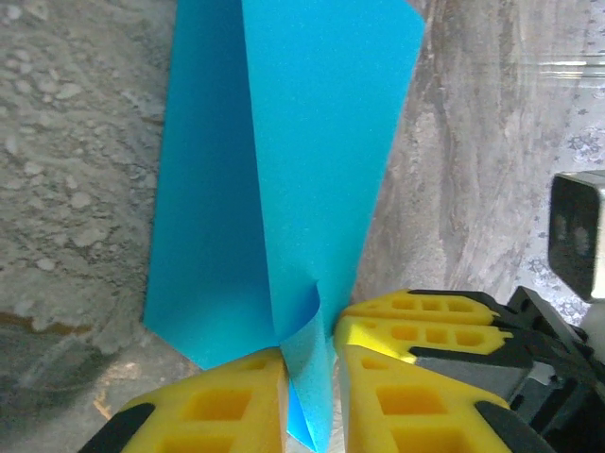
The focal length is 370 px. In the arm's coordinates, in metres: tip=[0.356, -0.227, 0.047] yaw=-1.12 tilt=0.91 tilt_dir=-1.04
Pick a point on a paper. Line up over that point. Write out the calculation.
Paper: pixel (285, 160)
Going straight down, the gripper lands at: (237, 324)
Offset right in the picture ≈ 0.024 m
Offset up in the picture ≈ 0.044 m
Picture right, in the arm's axes = (cos(yaw), sin(yaw)) = (cos(-1.12), sin(-1.12)) = (0.436, -0.900)
Picture up, in the arm's axes = (-sin(yaw), cos(yaw)) = (0.900, 0.436)
Move = offset right * picture right + offset up * picture up = 0.024 * (0.436, -0.900) + 0.044 * (0.900, 0.436) = (0.050, -0.002) m
Target = tip + move = (0.356, -0.227) + (0.050, -0.002) = (0.406, -0.229) m
Distance to move = sqrt(0.050^2 + (-0.002)^2) = 0.050 m
Lined up to begin with (within 0.02 m)? 0.050 >= 0.02, so no
